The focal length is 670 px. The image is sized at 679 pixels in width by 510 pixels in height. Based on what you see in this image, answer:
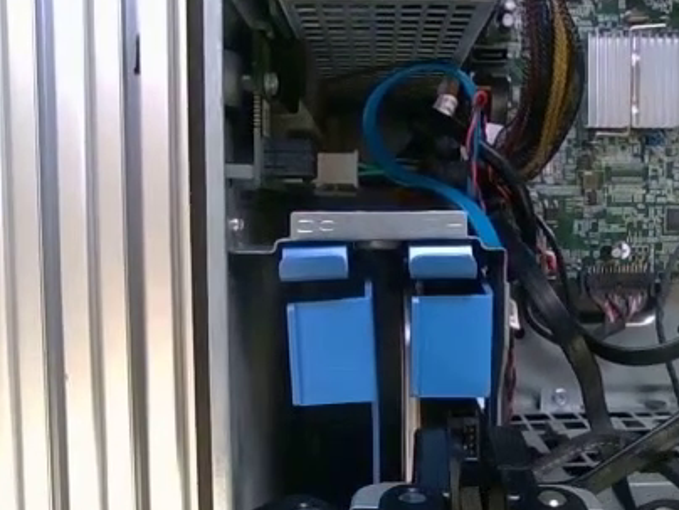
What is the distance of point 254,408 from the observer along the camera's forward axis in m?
0.191

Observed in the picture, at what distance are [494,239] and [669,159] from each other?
5.64 inches

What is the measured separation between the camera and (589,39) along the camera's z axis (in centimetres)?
28.4

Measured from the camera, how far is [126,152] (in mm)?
328

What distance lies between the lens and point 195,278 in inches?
6.26

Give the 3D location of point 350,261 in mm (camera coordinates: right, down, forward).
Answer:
(3, 2, 168)

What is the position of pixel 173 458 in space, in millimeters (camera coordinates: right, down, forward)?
(-80, 99, 335)

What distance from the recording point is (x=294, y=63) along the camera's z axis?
0.198 meters

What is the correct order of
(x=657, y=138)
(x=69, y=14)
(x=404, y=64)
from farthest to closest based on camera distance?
(x=69, y=14), (x=657, y=138), (x=404, y=64)

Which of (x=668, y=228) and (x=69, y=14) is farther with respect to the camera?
(x=69, y=14)

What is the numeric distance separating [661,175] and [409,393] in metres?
0.191

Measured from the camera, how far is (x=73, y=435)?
33.6 cm

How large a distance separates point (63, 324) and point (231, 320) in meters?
0.205

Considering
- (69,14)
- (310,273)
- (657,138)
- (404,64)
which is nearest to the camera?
(310,273)

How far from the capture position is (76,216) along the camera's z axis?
33.1 cm

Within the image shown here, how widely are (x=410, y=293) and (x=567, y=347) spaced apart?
0.059 meters

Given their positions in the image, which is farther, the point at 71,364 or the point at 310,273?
the point at 71,364

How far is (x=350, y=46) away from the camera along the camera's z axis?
0.196m

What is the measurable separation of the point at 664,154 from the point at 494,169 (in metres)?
0.120

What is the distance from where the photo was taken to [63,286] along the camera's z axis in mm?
333

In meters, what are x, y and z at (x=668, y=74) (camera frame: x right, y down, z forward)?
(0.146, -0.080, 0.280)

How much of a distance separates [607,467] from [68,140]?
10.97 inches

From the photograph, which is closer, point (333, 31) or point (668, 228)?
point (333, 31)
